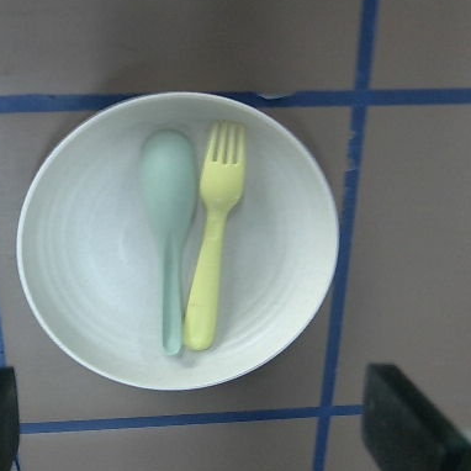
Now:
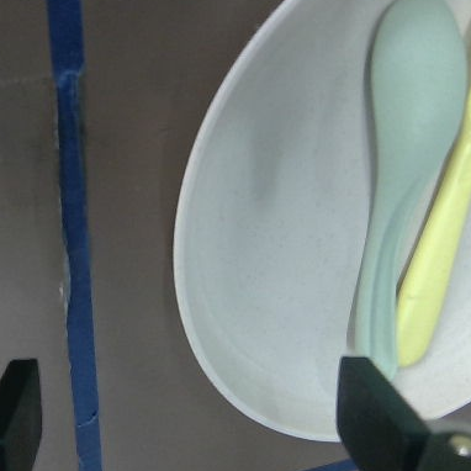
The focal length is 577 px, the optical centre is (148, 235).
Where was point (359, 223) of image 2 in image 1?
[156, 256]
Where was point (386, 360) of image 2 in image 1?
[176, 342]
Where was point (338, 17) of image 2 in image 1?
[124, 141]
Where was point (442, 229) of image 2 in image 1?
[203, 263]
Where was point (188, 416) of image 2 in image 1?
[58, 362]
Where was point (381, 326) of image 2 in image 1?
[171, 319]
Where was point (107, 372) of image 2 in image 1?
[5, 328]
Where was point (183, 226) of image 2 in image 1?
[19, 246]
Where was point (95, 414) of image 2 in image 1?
[0, 352]
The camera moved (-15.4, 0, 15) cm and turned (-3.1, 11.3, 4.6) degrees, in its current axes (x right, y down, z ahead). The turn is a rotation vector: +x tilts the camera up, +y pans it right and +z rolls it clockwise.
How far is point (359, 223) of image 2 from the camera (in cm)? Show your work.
Same point in image 1: (156, 256)
Lens distortion: small
Without the rotation = (156, 256) rotated by (3.1, -11.3, -4.6) degrees = (42, 229)
Parallax in x = 42 - 359 = -317 px
Pixels from centre = 42 - 148 = -106 px
Depth = (focal length · move right - pixels from centre · move ahead) / parallax = (577 · (-15.4) - (-106) · 15) / (-317) = (-8885.8 - (-1590)) / (-317) = -7295.8 / (-317) = 23.0 cm
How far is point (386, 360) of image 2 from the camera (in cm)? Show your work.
Same point in image 1: (176, 342)
Lens distortion: small
Without the rotation = (176, 342) rotated by (3.1, -11.3, -4.6) degrees = (69, 313)
Parallax in x = 69 - 386 = -317 px
Pixels from centre = 69 - 148 = -79 px
Depth = (focal length · move right - pixels from centre · move ahead) / parallax = (577 · (-15.4) - (-79) · 15) / (-317) = (-8885.8 - (-1185)) / (-317) = -7700.8 / (-317) = 24.3 cm
